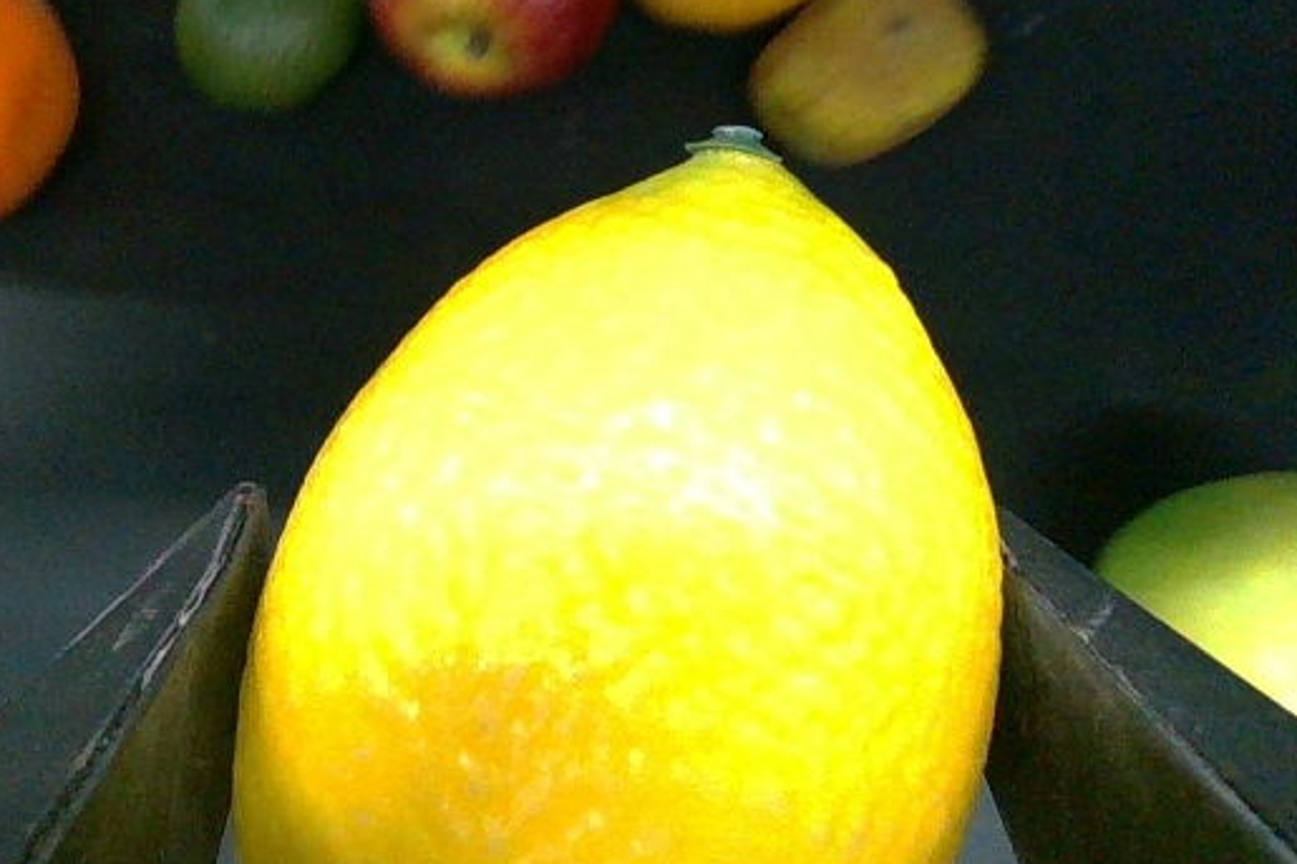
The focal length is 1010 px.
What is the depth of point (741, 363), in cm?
7.3
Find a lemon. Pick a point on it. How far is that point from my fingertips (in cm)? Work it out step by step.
Where the fingertips would meet: pixel (587, 524), depth ~ 10.0 cm
Lemon: pixel (635, 540), depth ~ 6.8 cm
Forward = object depth - fingertip depth = 6.8 - 10.0 = -3.2 cm
Right of the fingertips ~ 0.1 cm
Down from the fingertips ~ -0.6 cm
Straight-line distance = sqrt(forward**2 + right**2 + down**2) = sqrt((-3.2)**2 + 0.1**2 + (-0.6)**2) = 3.3 cm
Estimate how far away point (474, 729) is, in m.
0.066
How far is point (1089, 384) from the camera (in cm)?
31.4
